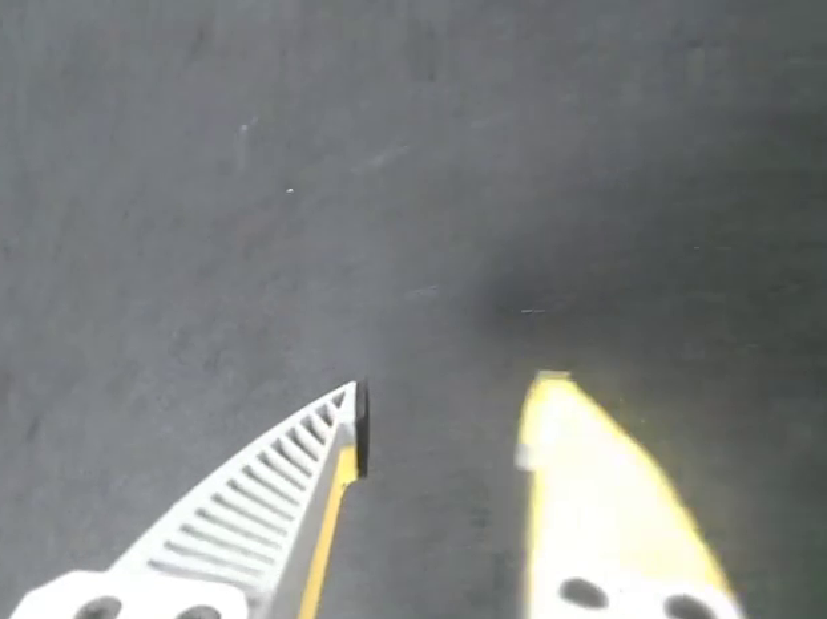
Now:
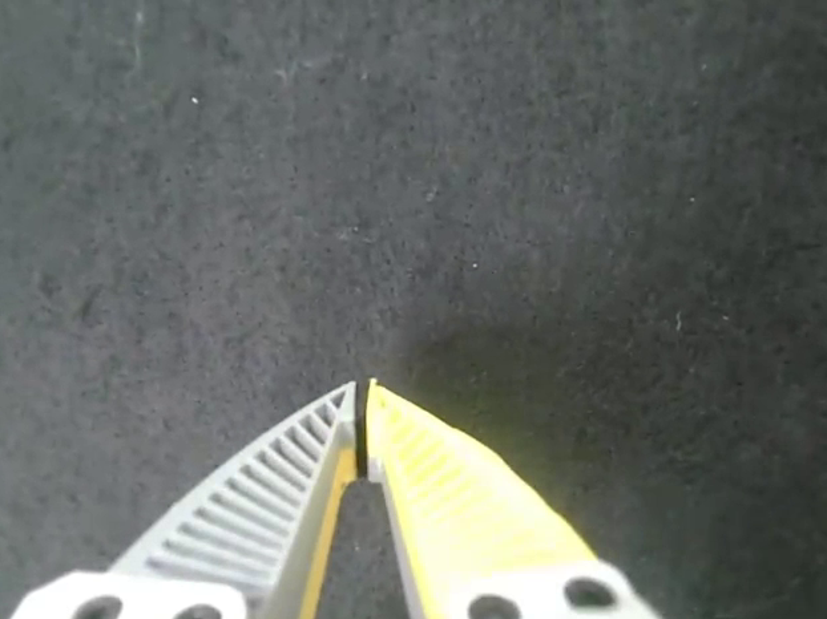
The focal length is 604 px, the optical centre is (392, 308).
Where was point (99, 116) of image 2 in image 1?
[212, 212]
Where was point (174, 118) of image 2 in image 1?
[273, 211]
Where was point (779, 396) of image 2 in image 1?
[790, 410]
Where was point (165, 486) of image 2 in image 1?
hidden
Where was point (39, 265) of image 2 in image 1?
[170, 333]
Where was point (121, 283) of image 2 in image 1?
[237, 344]
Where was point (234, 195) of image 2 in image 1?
[325, 269]
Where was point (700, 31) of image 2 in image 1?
[704, 112]
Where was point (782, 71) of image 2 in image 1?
[776, 140]
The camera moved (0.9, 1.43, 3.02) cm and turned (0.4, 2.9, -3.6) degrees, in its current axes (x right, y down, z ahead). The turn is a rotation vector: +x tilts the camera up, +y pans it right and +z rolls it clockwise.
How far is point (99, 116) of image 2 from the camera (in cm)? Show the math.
Same point in image 1: (212, 212)
Lens distortion: small
Corrected for the turn = (212, 212) rotated by (-0.4, -2.9, 3.6) degrees = (185, 203)
Shift in y = 203 - 116 = 87 px
Pixels from centre = 203 - 308 = -105 px
Depth = (focal length × move down - pixels from centre × move ahead) / shift = (604 × 1.43 - (-105) × 3.02) / 87 = (863.72 - (-317.1)) / 87 = 1180.82 / 87 = 13.6 cm
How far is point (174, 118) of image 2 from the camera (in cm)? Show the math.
Same point in image 1: (273, 211)
Lens distortion: small
Corrected for the turn = (273, 211) rotated by (-0.4, -2.9, 3.6) degrees = (247, 206)
Shift in y = 206 - 118 = 88 px
Pixels from centre = 206 - 308 = -102 px
Depth = (focal length × move down - pixels from centre × move ahead) / shift = (604 × 1.43 - (-102) × 3.02) / 88 = (863.72 - (-308.04)) / 88 = 1171.76 / 88 = 13.3 cm
